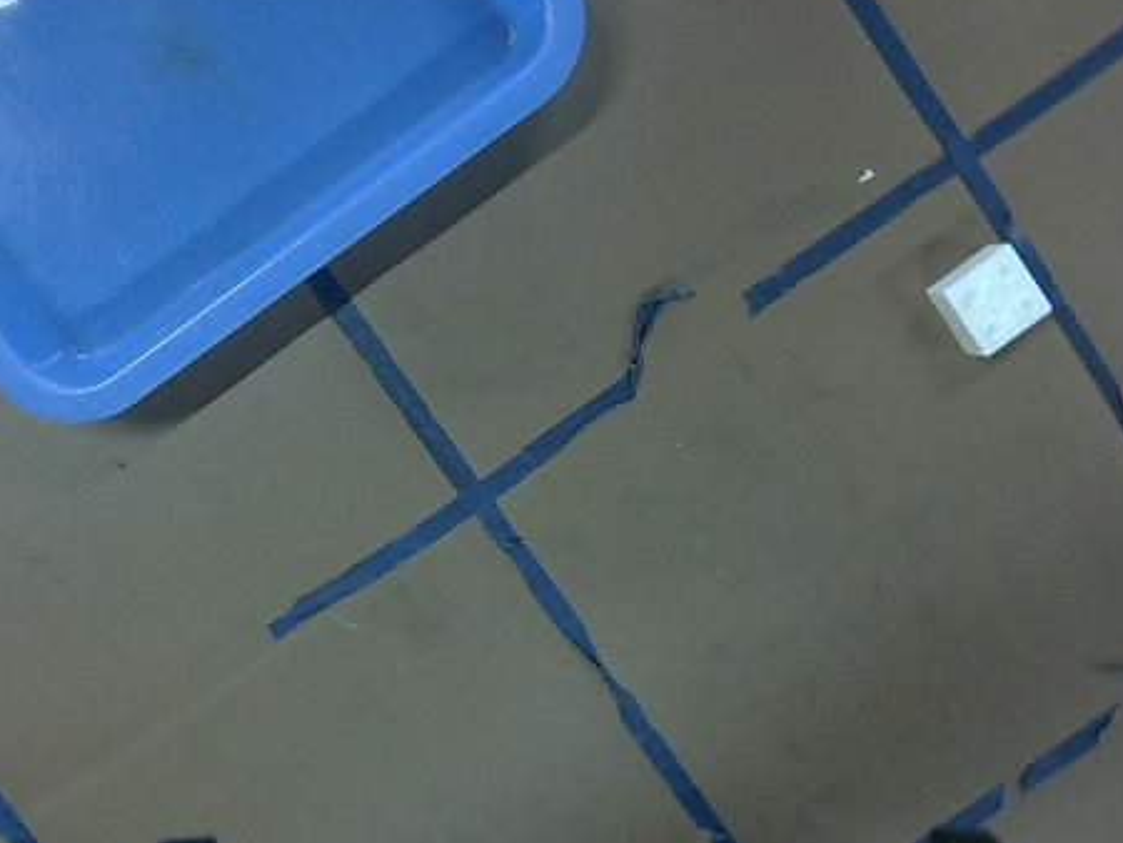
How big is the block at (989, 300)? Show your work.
True size ≈ 3.5 cm
Opposite edges: (964, 263), (1014, 338)
Apparent size = √((1014 - 964)² + (338 - 263)²) = 90 px
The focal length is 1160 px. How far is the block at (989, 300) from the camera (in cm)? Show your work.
Depth = focal length × true size / apparent size = 1160 × 3.5 / 90 = 45.1 cm
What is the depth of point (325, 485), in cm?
47.2
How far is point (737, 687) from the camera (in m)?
0.487
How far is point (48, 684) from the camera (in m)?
0.479
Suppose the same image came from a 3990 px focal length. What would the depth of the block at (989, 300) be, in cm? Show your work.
Depth = focal length × true size / apparent size = 3990 × 3.5 / 90 = 155.2 cm
